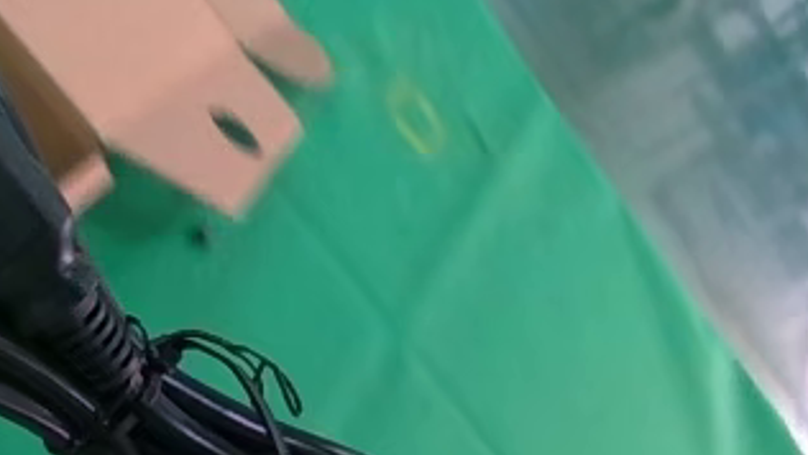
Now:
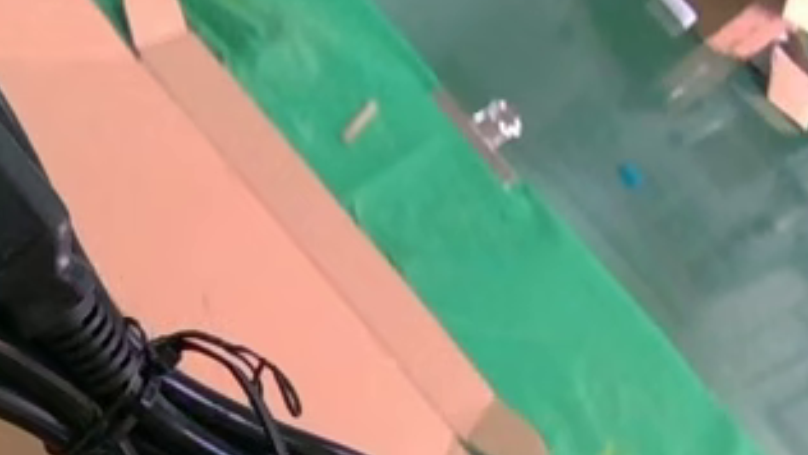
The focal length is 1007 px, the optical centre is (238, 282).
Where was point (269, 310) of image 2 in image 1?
out of view
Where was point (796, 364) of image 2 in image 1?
[675, 128]
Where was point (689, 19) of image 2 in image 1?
out of view
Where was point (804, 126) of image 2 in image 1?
out of view
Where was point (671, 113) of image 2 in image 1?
out of view
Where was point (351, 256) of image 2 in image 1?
out of view
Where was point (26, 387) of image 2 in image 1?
on the gripper
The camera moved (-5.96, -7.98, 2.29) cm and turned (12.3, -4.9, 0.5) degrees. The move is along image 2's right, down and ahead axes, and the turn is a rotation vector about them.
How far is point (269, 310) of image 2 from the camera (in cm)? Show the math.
In image 1: out of view, so can't triangulate
Estimated depth: about 40.9 cm
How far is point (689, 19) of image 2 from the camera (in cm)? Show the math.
In image 1: out of view, so can't triangulate
Estimated depth: about 398.0 cm
